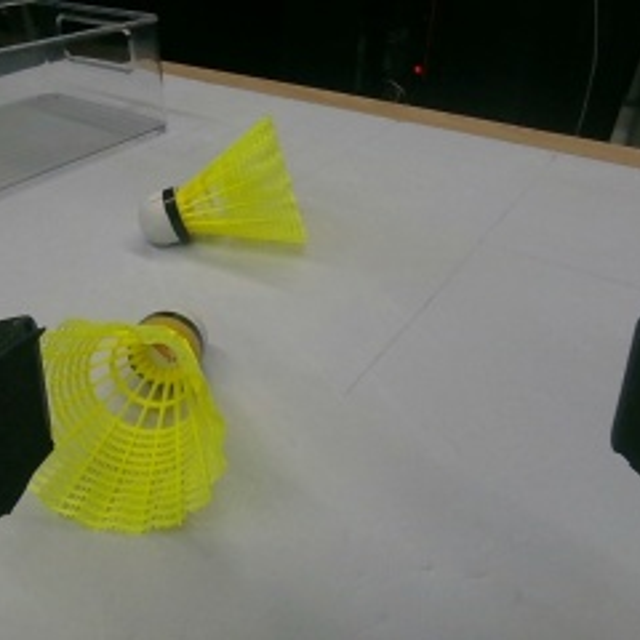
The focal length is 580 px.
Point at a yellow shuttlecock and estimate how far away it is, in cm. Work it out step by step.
Position in the image: (233, 204)
Edges: (141, 225), (289, 179)
Size in the image = sqrt((289 - 141)^2 + (225 - 179)^2) = 155 px
True size ≈ 7.5 cm
Distance = focal length * true size / size in the image = 580 * 7.5 / 155 = 28.1 cm
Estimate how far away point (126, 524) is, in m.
0.16
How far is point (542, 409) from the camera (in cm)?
20.3
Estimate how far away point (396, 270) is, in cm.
27.5
